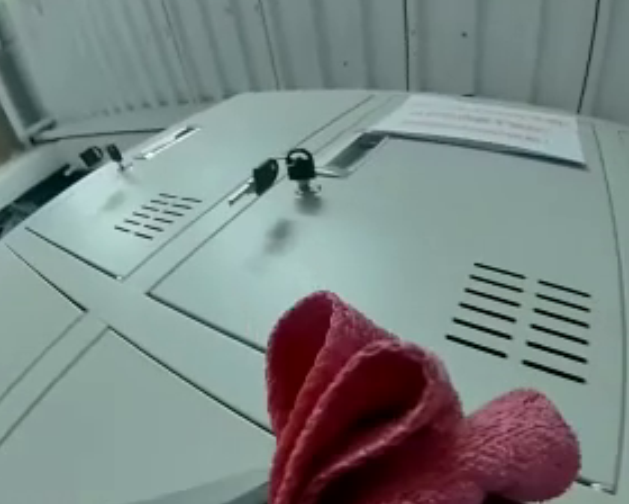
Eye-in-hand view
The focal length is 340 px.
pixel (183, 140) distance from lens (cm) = 46.4
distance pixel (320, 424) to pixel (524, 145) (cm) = 33.2
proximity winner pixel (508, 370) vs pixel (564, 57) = pixel (508, 370)
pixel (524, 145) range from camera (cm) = 29.2
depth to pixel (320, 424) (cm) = 6.8
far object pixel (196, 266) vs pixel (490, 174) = pixel (490, 174)
